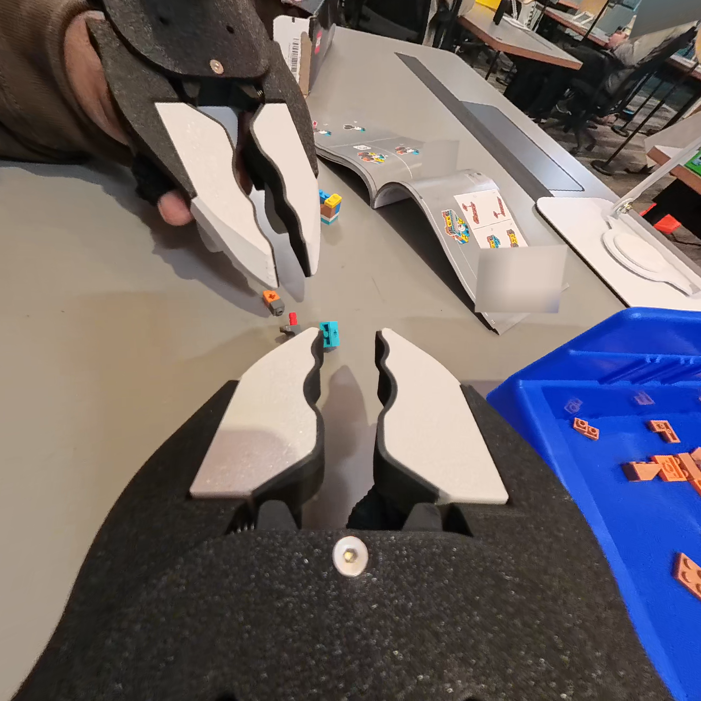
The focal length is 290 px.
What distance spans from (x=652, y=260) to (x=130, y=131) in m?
0.497

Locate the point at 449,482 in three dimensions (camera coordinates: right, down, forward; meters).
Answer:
(0.022, 0.030, 0.066)

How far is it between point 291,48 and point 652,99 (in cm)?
626.6

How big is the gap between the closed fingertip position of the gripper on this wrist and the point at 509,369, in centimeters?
14.5

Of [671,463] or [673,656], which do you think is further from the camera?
[671,463]

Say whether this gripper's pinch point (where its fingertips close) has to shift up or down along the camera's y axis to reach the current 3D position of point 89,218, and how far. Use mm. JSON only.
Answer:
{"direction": "up", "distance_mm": 85}

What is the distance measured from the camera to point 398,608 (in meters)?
0.044

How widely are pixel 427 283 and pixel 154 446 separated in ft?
0.725

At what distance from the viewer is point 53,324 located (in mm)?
164

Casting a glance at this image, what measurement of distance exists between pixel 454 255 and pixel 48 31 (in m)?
0.274

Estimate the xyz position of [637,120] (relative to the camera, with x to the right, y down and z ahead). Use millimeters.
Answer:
(3889, -3113, 3983)

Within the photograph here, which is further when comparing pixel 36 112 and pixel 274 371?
pixel 36 112

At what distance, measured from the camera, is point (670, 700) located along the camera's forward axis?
0.133 ft

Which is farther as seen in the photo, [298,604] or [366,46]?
[366,46]

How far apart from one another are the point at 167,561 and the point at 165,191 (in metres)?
0.167

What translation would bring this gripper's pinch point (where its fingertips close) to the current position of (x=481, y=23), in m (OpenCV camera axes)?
(0.806, -2.005, 1.667)

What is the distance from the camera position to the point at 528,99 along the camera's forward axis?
2.982 m

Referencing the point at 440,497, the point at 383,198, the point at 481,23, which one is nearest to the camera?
the point at 440,497

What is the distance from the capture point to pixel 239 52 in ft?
0.482

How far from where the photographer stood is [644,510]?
0.598ft

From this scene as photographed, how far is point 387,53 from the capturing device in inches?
22.06

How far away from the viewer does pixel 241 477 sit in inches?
2.59

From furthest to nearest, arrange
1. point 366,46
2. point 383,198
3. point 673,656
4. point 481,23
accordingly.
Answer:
1. point 481,23
2. point 366,46
3. point 383,198
4. point 673,656

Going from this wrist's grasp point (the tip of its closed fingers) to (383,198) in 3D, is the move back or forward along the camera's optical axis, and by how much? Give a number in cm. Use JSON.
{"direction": "forward", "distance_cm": 14.1}

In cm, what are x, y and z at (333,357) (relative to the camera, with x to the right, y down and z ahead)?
(-1.1, 0.5, 19.4)

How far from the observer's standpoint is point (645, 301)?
306 millimetres

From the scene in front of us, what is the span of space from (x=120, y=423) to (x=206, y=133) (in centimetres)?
14.8
